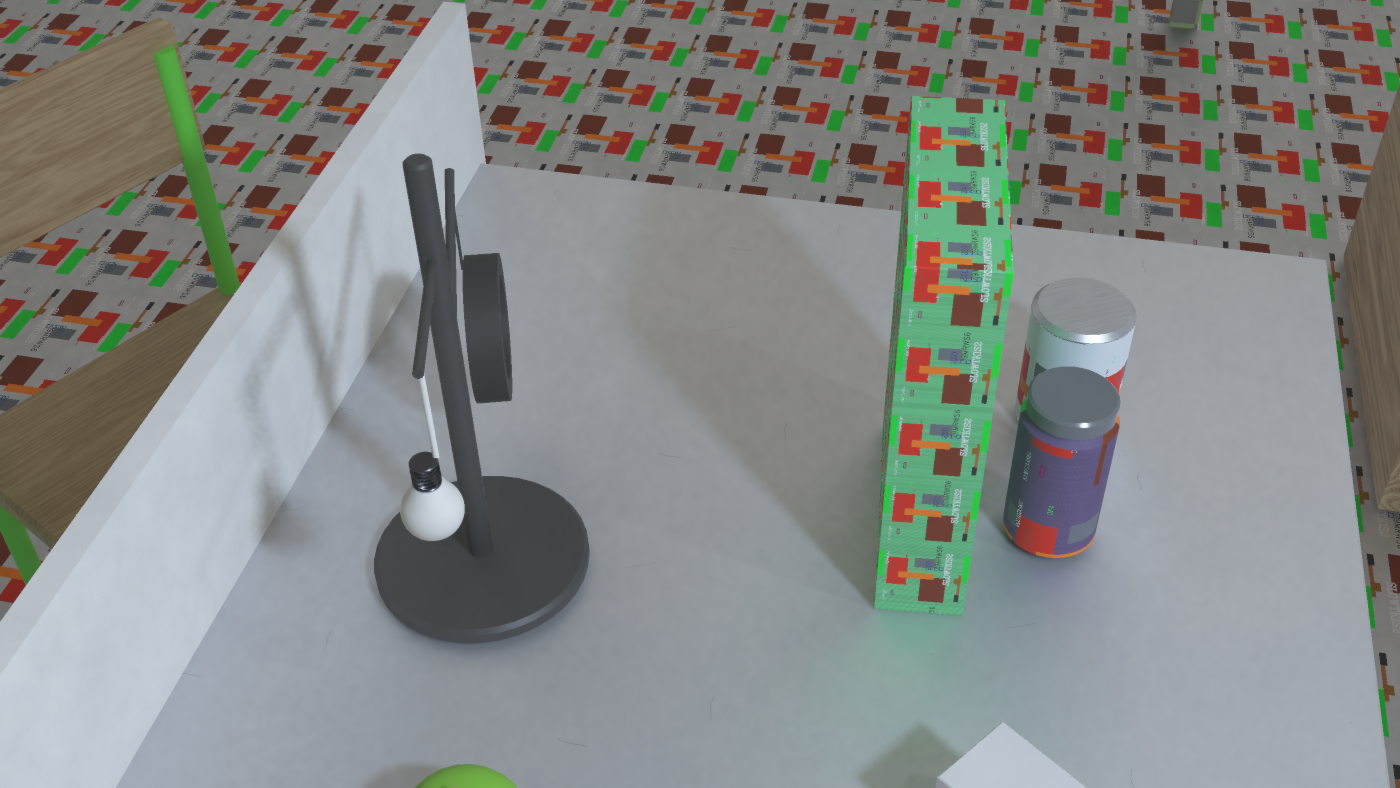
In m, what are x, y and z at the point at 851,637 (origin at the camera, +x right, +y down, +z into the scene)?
(0.101, 0.162, 1.032)

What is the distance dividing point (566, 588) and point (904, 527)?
0.234 metres

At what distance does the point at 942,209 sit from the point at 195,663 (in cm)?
56.8

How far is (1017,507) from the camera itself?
106.3cm

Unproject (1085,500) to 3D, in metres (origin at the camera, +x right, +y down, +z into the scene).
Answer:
(0.258, 0.071, 1.038)

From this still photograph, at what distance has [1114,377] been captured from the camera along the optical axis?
44.06 inches

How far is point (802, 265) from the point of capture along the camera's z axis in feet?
4.376

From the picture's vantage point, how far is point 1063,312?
3.633 feet

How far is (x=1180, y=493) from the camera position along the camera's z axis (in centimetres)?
112.5

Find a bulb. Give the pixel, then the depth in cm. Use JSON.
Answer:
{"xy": [430, 501], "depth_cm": 86.5}

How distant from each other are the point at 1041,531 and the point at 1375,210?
6.131 feet

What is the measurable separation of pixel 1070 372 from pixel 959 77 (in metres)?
2.412

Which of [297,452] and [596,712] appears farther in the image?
[297,452]

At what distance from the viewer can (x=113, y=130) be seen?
72.05 inches

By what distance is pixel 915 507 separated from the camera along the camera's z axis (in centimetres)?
97.9

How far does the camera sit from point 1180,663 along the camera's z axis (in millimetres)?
1011

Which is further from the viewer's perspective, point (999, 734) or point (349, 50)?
point (349, 50)
